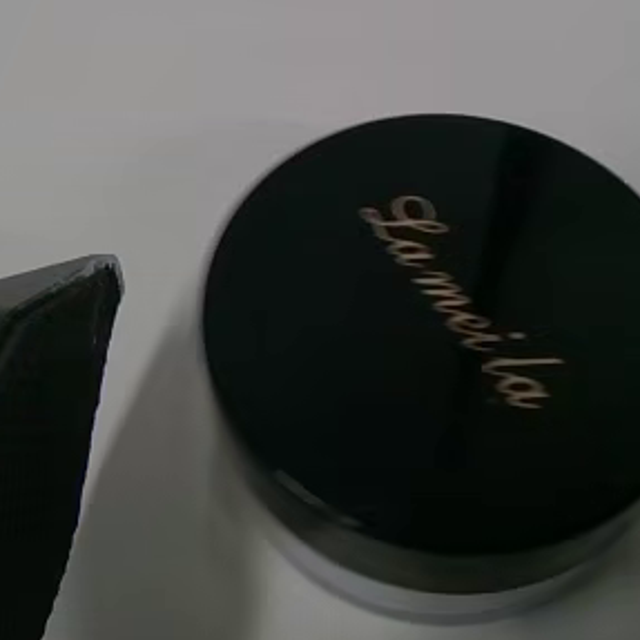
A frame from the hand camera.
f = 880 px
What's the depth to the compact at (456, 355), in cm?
Roughly 9.0 cm.
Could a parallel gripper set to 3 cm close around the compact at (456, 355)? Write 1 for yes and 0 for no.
0
